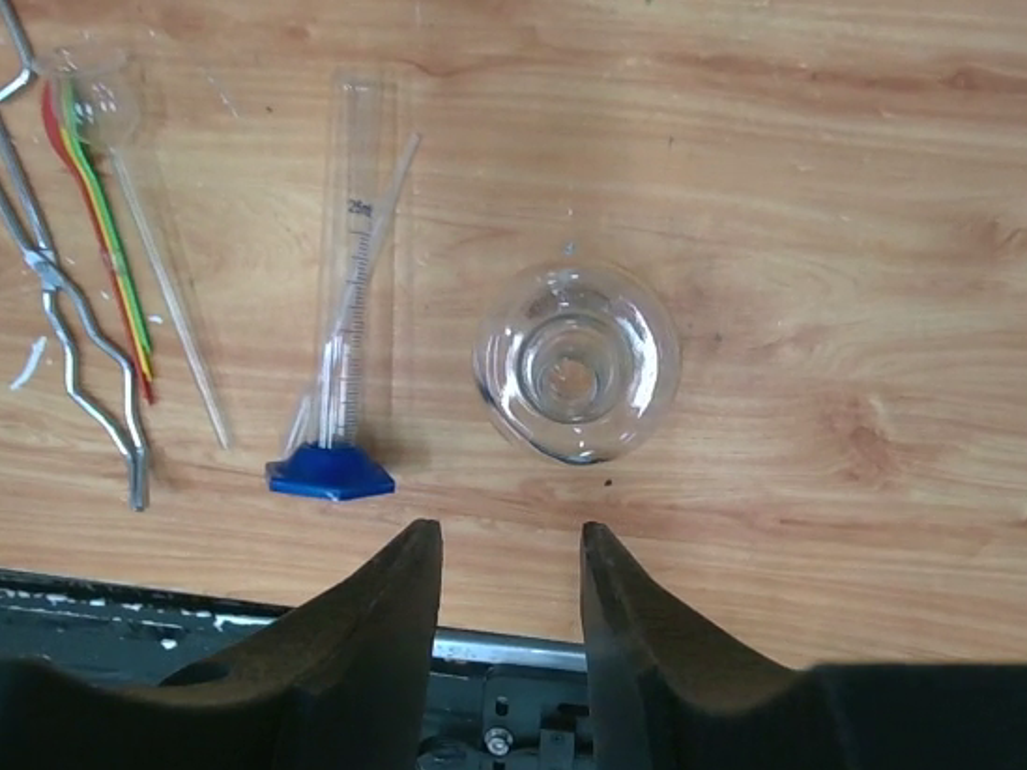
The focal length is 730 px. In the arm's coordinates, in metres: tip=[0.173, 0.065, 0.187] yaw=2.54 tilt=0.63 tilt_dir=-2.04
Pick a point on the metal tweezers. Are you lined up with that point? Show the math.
Metal tweezers: at (36, 251)
Where the gripper would land if it went straight down: (565, 392)
Gap right in the picture ≈ -0.242 m
Gap up in the picture ≈ 0.061 m
Picture right, in the arm's axes = (cos(yaw), sin(yaw)) = (cos(2.54), sin(2.54)) = (-0.824, 0.566)
Picture up, in the arm's axes = (-sin(yaw), cos(yaw)) = (-0.566, -0.824)
Move = gap right · picture right + gap up · picture up = -0.242 · (-0.824, 0.566) + 0.061 · (-0.566, -0.824) = (0.165, -0.187) m
New position = tip + move = (0.173, 0.065) + (0.165, -0.187) = (0.338, -0.122) m
Length of the move = √(0.165² + (-0.187)²) = 0.249 m
Lined up (within 0.02 m)? 0.249 ≥ 0.02, so no
